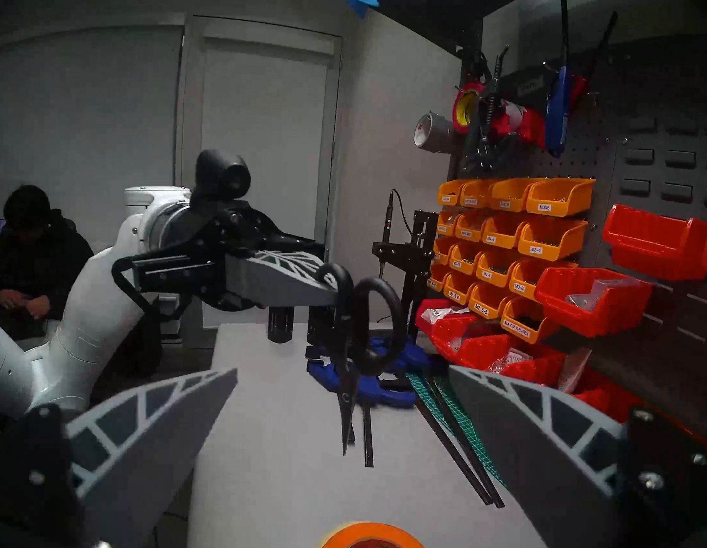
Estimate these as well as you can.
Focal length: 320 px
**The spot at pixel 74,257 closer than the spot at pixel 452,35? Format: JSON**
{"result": false}

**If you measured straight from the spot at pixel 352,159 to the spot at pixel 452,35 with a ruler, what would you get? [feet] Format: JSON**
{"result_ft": 4.2}

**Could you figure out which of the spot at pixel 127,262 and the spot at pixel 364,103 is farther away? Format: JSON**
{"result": "spot at pixel 364,103"}

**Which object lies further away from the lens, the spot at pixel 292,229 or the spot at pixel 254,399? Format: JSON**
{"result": "spot at pixel 292,229"}

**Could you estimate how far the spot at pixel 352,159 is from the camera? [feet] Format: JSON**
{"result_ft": 6.8}

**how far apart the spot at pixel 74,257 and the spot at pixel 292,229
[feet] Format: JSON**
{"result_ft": 4.6}

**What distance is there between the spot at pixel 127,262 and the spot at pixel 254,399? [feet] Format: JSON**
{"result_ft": 1.4}

